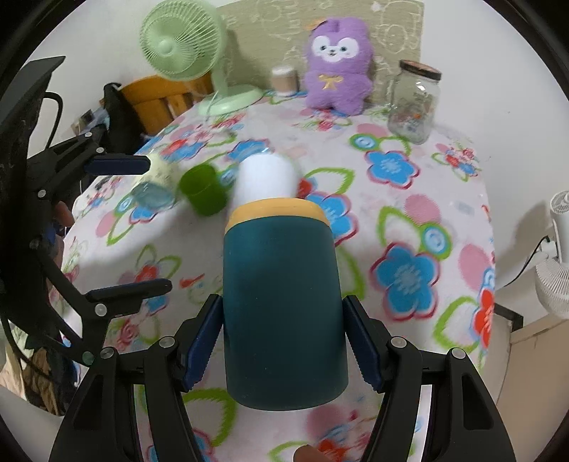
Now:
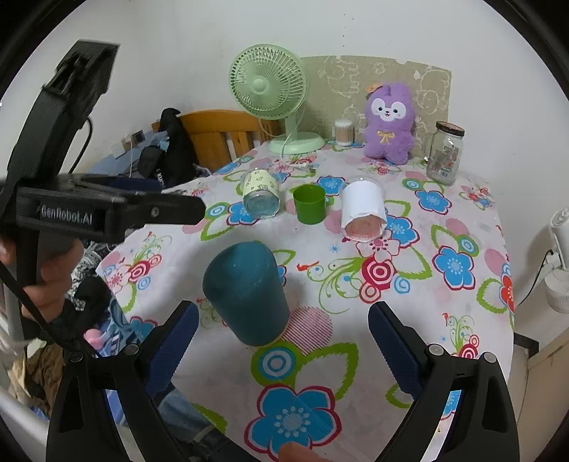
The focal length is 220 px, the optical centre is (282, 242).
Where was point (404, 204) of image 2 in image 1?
[345, 173]
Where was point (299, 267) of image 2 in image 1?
[182, 283]
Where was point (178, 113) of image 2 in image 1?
[119, 86]
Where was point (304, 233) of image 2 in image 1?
[196, 231]
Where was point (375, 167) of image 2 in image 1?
[316, 121]
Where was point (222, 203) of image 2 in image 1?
[131, 193]
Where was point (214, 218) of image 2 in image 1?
[121, 214]
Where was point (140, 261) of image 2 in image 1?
[66, 273]
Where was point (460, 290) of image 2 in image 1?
[408, 321]
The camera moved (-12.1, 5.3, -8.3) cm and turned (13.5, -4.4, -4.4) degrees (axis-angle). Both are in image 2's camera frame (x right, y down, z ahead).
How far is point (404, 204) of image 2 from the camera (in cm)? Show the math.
Match in image 1: (345, 173)
Lens distortion: too large to triangulate
Estimated depth: about 36.7 cm
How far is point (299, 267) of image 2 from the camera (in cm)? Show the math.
Match in image 1: (182, 283)
Lens distortion: too large to triangulate
Estimated depth: about 29.5 cm
